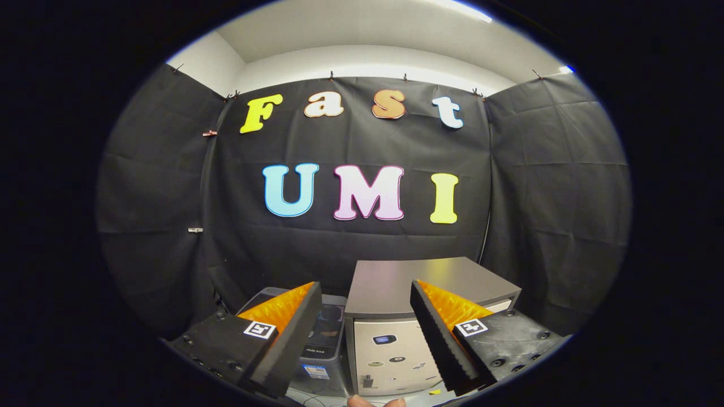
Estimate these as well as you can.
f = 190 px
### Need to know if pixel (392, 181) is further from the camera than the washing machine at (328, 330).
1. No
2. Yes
2

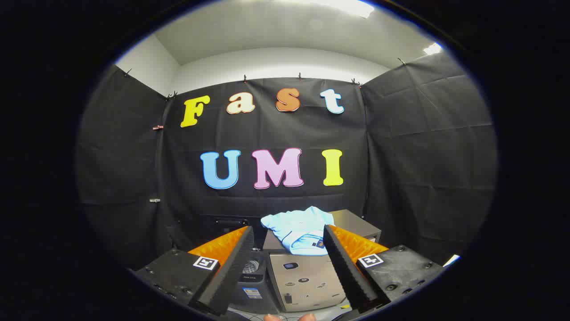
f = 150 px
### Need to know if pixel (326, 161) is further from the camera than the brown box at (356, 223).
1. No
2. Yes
2

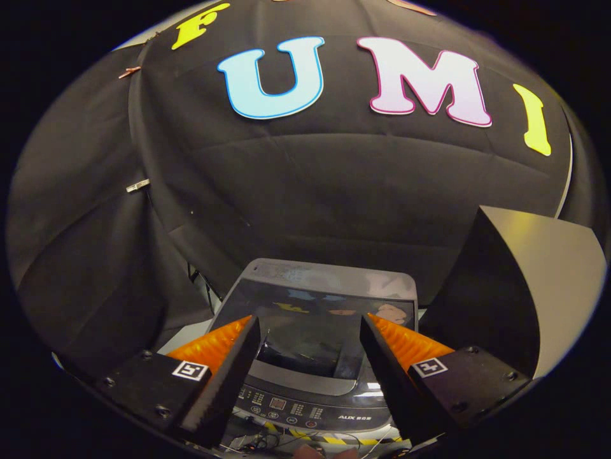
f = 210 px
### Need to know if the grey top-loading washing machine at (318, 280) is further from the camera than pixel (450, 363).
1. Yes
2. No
1

